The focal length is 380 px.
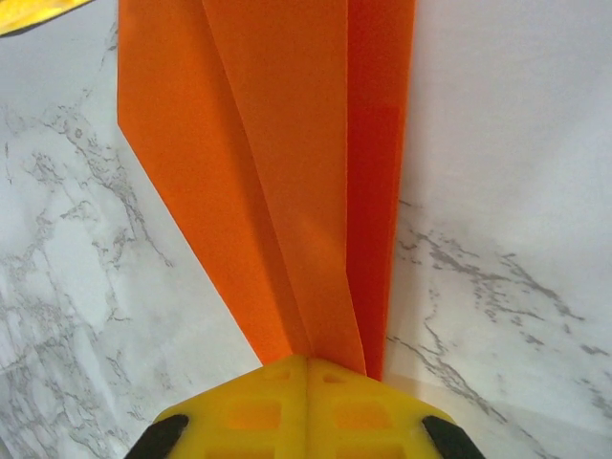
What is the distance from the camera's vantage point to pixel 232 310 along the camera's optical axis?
108 mm

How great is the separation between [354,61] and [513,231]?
43 millimetres

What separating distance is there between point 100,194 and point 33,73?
7.1 cm

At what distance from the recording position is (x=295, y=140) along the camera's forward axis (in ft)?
0.27

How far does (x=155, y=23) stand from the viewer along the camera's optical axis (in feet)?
0.36

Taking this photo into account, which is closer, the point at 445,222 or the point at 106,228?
the point at 445,222

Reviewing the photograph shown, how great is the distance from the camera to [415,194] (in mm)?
74

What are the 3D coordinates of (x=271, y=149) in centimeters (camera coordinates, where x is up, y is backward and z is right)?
(1.9, -8.7, -0.8)

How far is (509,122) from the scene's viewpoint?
63mm

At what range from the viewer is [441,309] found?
0.07 meters

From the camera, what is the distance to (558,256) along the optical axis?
0.06m

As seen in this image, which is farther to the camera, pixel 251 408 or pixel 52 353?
pixel 52 353

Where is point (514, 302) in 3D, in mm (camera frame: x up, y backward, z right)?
(-12, -66, 37)

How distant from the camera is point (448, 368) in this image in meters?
0.07

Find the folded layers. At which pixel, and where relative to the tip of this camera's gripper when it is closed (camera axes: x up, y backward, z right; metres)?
(277,143), offset (0.056, 0.008, -0.007)

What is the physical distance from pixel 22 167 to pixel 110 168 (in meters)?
0.08

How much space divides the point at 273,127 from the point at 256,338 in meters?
0.06

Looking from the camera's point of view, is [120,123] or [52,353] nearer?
[120,123]
